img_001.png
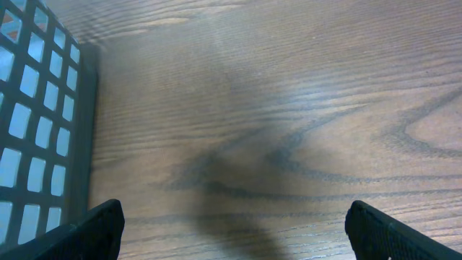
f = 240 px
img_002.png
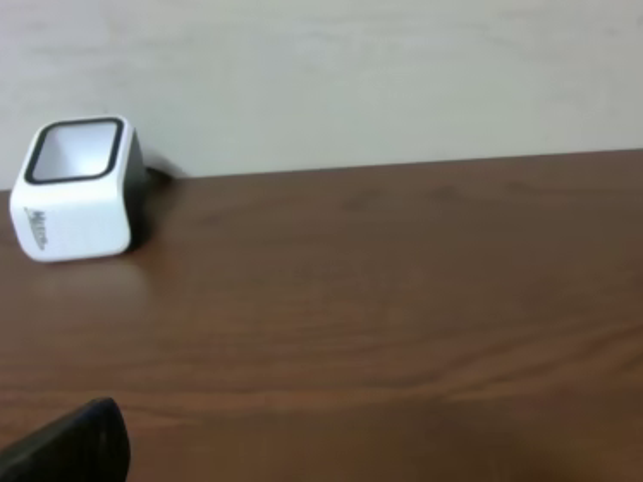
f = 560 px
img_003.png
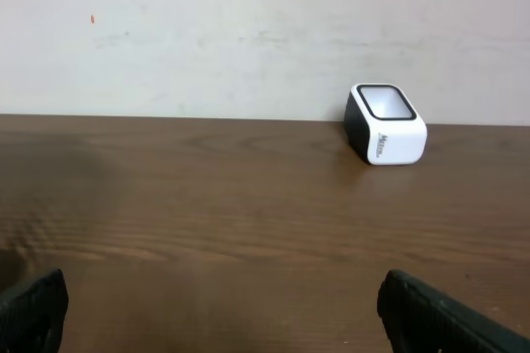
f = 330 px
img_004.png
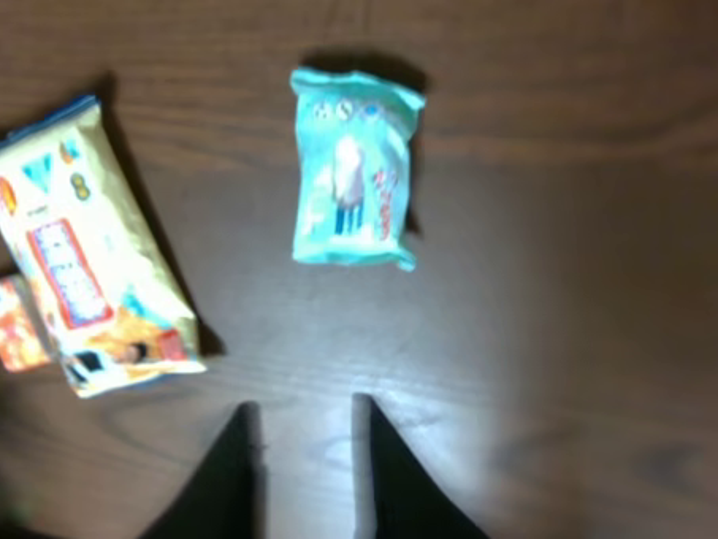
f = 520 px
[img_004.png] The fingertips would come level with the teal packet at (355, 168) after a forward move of 9.0 inches.
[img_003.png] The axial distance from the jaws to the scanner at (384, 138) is 14.3 inches.
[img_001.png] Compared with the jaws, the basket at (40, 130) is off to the left.
